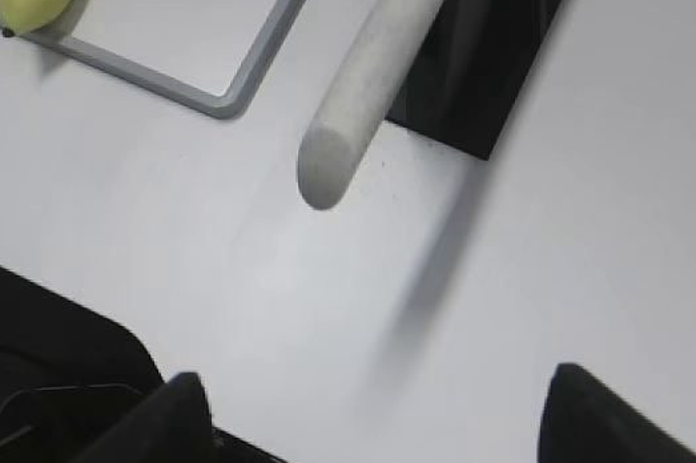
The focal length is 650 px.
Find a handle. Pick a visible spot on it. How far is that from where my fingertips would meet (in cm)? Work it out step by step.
Where the fingertips would meet: pixel (378, 422), depth ≈ 12.1 cm
Handle: pixel (371, 73), depth ≈ 20.4 cm
Ahead = object depth - fingertip depth = 20.4 - 12.1 = 8.3 cm
Right of the fingertips ≈ -0.3 cm
Down from the fingertips ≈ -9.2 cm
Distance = sqrt(ahead^2 + right^2 + down^2) = sqrt(8.3^2 + (-0.3)^2 + (-9.2)^2) = 12.4 cm
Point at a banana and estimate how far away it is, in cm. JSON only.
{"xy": [28, 11], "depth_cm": 34.4}
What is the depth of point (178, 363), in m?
0.33
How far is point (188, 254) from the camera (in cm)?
34.6
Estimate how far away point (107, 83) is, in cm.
36.7
